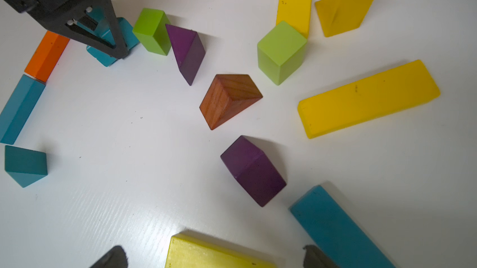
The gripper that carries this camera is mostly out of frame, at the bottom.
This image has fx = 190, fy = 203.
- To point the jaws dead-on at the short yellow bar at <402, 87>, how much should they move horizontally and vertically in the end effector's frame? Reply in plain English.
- To center the short yellow bar at <402, 87> on the tool axis, the gripper moves 142 mm right and 64 mm up.
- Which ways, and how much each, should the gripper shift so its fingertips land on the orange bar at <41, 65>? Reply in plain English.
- Along the gripper's own axes, the orange bar at <41, 65> is offset from the fingertips by 237 mm left, 70 mm up and 216 mm forward.
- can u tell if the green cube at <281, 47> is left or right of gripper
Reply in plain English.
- With the gripper as reference, the green cube at <281, 47> sits to the right.
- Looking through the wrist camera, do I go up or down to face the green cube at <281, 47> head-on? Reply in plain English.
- In the camera picture, the jaws need to travel toward the green cube at <281, 47> by going up.
